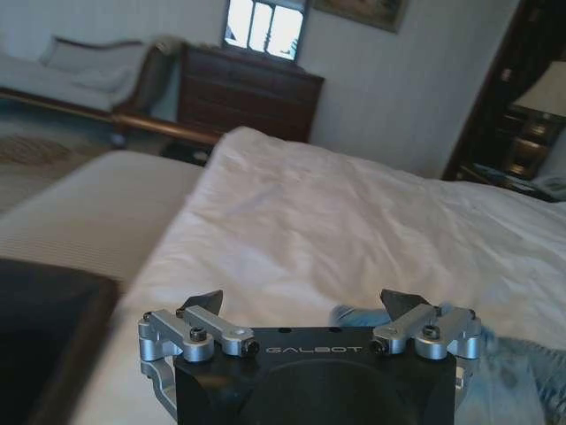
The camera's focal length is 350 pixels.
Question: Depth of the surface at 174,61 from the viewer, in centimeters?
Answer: about 292.1 cm

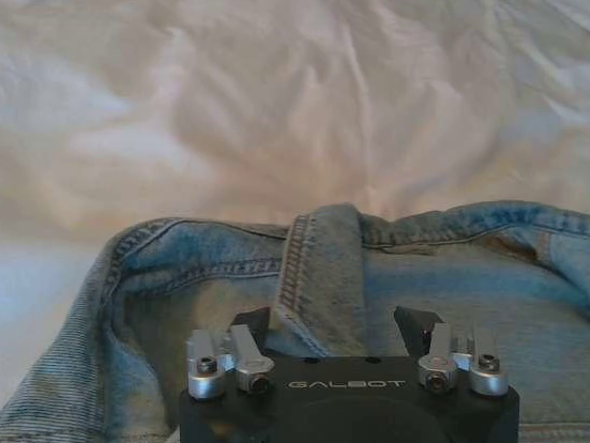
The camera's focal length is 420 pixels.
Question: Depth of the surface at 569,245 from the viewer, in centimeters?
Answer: about 32.0 cm

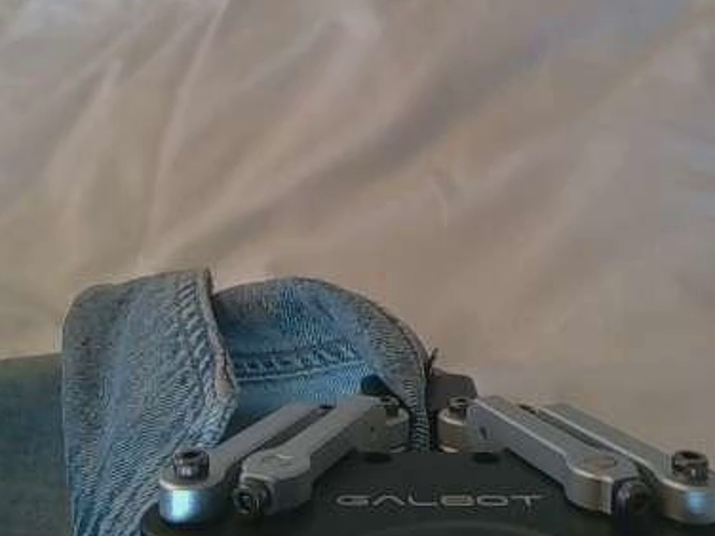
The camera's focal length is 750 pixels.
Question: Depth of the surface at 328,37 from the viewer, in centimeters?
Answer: about 46.4 cm

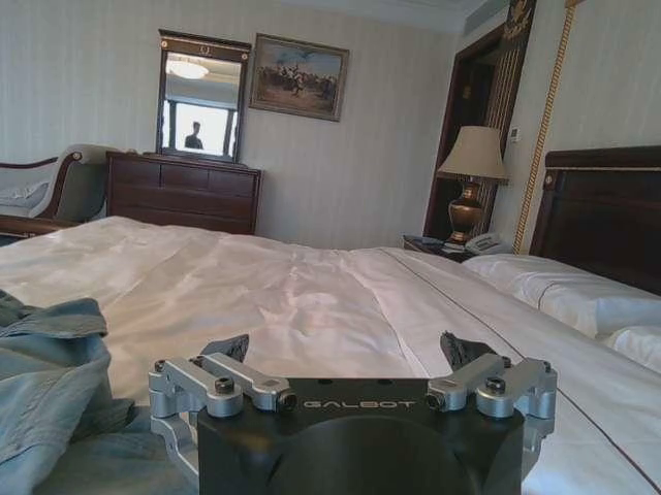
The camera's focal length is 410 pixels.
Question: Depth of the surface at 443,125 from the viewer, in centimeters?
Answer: about 374.5 cm

